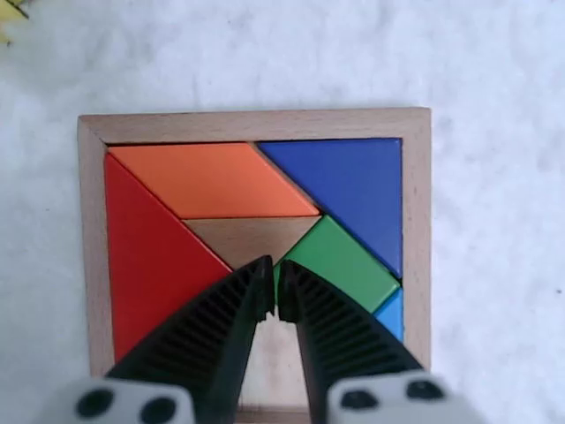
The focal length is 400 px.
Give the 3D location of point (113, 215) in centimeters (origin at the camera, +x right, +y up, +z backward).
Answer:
(-5.7, -0.4, -14.0)

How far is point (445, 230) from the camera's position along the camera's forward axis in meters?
0.140

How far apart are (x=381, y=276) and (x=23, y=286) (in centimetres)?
13.4

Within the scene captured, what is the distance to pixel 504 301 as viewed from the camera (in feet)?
0.464

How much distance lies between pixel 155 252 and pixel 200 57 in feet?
0.228

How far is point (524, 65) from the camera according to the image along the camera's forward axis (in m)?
0.134

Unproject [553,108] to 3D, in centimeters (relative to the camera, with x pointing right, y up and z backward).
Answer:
(9.2, 3.3, -13.4)

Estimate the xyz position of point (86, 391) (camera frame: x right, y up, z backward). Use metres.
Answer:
(-0.035, -0.034, -0.074)

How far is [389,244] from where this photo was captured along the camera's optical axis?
134mm

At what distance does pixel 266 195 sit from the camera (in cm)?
13.5

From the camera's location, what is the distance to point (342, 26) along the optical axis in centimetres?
13.6

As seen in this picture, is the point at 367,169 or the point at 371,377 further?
the point at 367,169

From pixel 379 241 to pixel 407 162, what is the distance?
0.028 meters

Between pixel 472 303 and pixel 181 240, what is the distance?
104 mm

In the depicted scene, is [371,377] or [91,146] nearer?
[371,377]

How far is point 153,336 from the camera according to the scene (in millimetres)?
92

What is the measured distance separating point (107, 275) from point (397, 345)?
0.103 m

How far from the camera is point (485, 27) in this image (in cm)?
13.3

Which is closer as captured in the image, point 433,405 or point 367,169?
point 433,405

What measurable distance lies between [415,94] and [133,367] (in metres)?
0.117

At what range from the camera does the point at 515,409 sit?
145 mm
